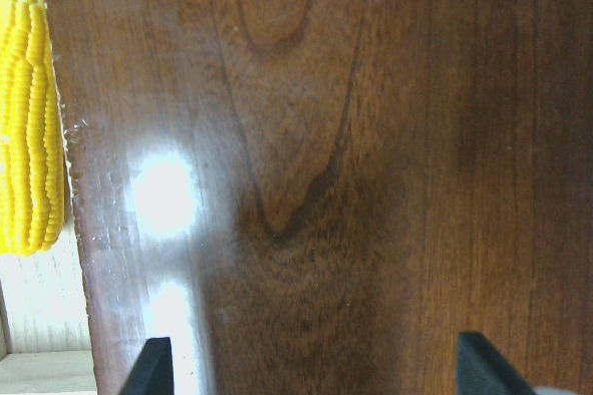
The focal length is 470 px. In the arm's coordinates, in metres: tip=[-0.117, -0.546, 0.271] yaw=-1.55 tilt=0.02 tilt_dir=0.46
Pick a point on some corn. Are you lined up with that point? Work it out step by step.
Corn: pixel (16, 111)
Spot straight below the gripper: (302, 283)
Error right in the picture ≈ -0.160 m
Error up in the picture ≈ 0.089 m
Picture right, in the arm's axes = (cos(yaw), sin(yaw)) = (cos(-1.55), sin(-1.55)) = (0.021, -1.000)
Picture up, in the arm's axes = (-sin(yaw), cos(yaw)) = (1.000, 0.021)
Move = error right × picture right + error up × picture up = -0.160 × (0.021, -1.000) + 0.089 × (1.000, 0.021) = (0.086, 0.162) m
Target = tip + move = (-0.117, -0.546) + (0.086, 0.162) = (-0.031, -0.384) m
Length of the move = √(0.086² + 0.162²) = 0.183 m
Lined up (within 0.02 m)? 0.183 ≥ 0.02, so no
